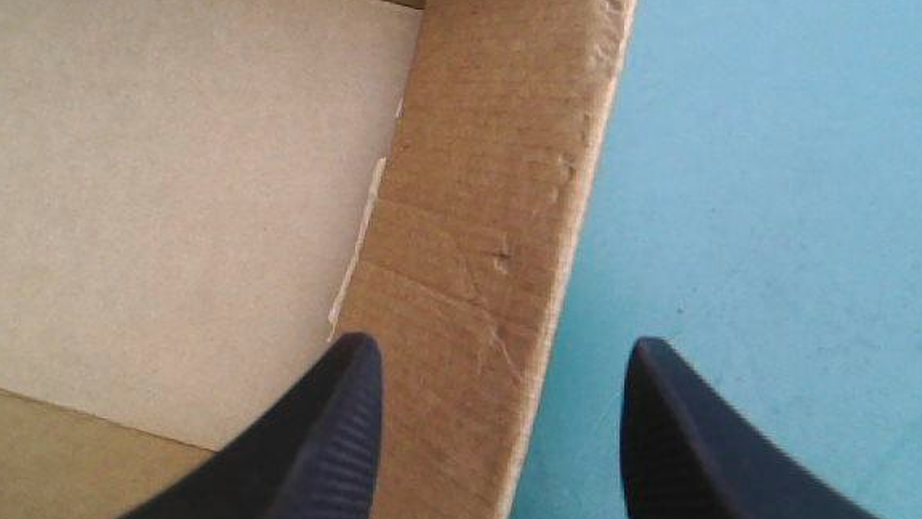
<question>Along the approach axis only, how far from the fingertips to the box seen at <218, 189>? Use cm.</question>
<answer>17.1</answer>
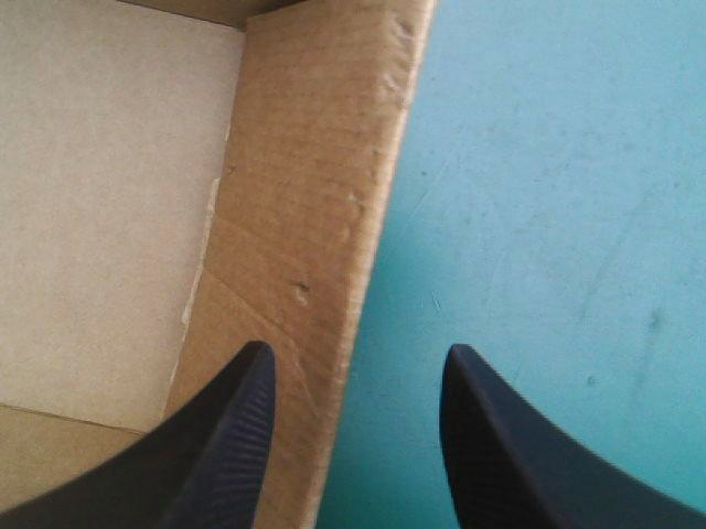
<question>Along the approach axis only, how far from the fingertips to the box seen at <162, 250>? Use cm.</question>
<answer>11.1</answer>
